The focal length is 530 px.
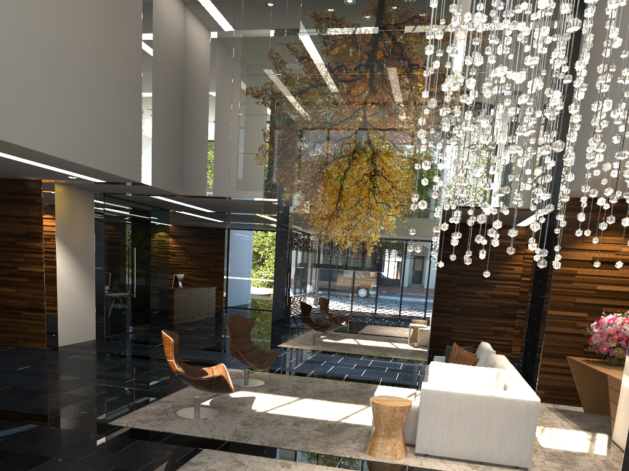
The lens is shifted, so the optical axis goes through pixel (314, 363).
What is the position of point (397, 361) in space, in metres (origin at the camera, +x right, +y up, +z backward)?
(1.44, 0.02, -9.18)

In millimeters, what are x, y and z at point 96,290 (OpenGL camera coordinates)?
(-4246, 1405, -10298)

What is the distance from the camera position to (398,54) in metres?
7.54

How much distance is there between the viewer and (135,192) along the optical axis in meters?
9.54

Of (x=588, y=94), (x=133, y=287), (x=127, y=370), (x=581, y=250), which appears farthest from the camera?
(x=133, y=287)

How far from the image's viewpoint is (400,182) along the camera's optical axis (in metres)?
7.81

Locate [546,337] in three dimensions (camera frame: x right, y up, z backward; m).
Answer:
(3.20, 0.34, -7.30)

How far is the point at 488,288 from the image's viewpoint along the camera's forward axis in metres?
11.4

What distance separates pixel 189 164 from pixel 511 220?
20.1ft

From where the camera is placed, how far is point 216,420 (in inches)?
223

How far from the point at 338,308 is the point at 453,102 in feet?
11.9

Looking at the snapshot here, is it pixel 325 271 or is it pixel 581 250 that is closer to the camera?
pixel 581 250

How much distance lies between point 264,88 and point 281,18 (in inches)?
64.9

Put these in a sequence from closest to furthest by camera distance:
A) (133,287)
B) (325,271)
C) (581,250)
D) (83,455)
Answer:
(83,455)
(581,250)
(325,271)
(133,287)

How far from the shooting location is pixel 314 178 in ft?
26.5

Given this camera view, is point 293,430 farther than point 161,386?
No

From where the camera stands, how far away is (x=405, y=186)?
308 inches

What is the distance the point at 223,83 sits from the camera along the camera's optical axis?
9.07m

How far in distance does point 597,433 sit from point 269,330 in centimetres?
884

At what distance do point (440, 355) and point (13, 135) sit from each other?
8427mm

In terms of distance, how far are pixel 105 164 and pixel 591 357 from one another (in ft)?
23.5

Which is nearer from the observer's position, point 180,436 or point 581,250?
point 180,436

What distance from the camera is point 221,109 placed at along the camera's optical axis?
915 cm
